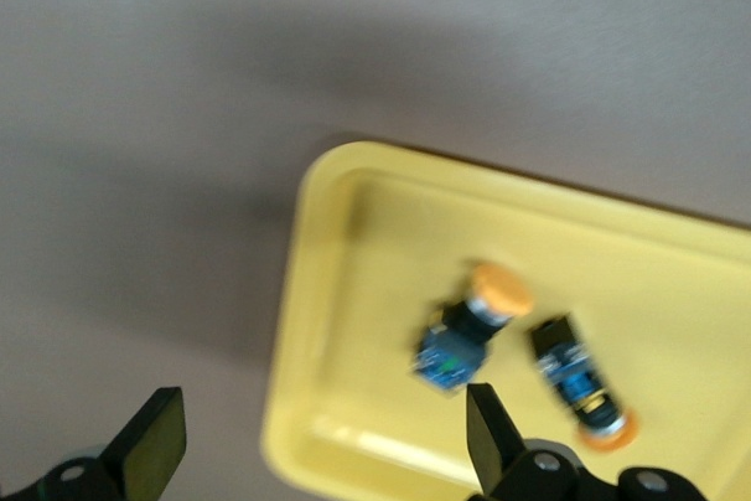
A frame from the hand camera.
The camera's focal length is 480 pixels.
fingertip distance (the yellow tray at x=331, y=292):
0.157 meters.
